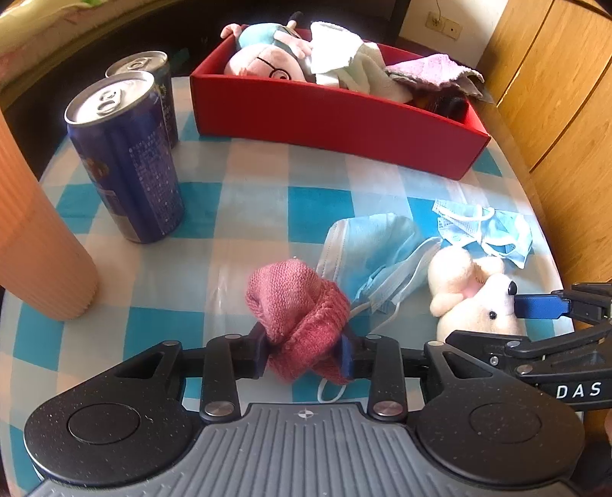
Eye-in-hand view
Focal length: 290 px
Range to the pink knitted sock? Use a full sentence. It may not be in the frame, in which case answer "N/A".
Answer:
The pink knitted sock has a depth from the camera of 0.121 m.
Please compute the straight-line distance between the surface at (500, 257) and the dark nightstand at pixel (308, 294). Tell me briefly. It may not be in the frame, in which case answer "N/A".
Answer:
N/A
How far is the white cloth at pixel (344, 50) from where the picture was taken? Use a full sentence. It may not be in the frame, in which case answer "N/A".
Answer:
From where the picture was taken, the white cloth at pixel (344, 50) is about 0.196 m away.
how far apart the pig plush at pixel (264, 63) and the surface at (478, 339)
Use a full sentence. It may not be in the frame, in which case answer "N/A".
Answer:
In the real scene, the pig plush at pixel (264, 63) and the surface at (478, 339) are separated by 0.272 m, point to point.
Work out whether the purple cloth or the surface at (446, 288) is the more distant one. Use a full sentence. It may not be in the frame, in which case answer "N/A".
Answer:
Checking the purple cloth against the surface at (446, 288), the farther from the camera turns out to be the purple cloth.
